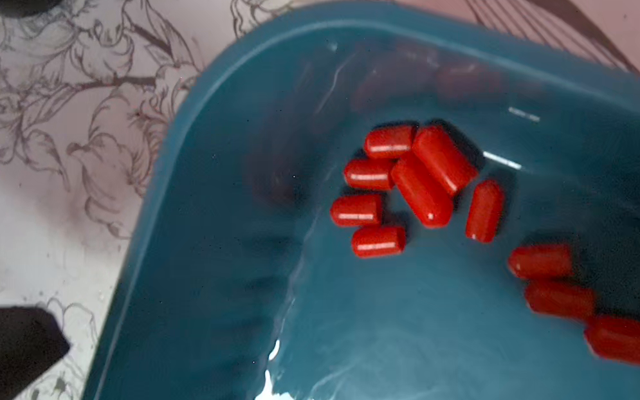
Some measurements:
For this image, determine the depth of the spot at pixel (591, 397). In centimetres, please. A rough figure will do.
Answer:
~12 cm.
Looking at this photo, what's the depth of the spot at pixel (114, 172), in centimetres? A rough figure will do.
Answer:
~22 cm.
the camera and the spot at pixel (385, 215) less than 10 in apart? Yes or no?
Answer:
Yes.
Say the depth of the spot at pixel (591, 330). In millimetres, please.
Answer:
~114 mm.
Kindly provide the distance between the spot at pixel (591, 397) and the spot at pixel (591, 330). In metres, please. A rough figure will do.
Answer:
~0.02 m.
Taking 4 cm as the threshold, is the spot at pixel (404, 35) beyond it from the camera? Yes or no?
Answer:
Yes.
